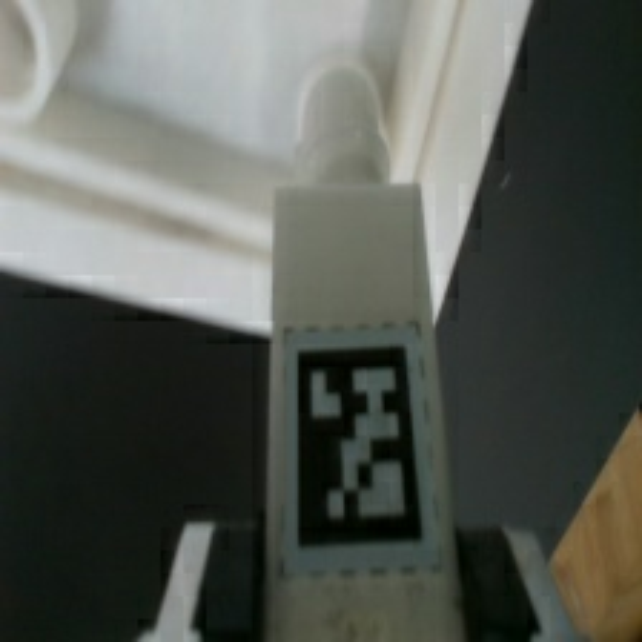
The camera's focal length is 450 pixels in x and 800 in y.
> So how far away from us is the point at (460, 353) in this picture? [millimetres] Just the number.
236
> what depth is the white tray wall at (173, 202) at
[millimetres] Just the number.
164
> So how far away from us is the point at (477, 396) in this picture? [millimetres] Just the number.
248
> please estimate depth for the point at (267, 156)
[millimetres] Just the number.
186
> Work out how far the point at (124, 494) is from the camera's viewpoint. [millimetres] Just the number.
259
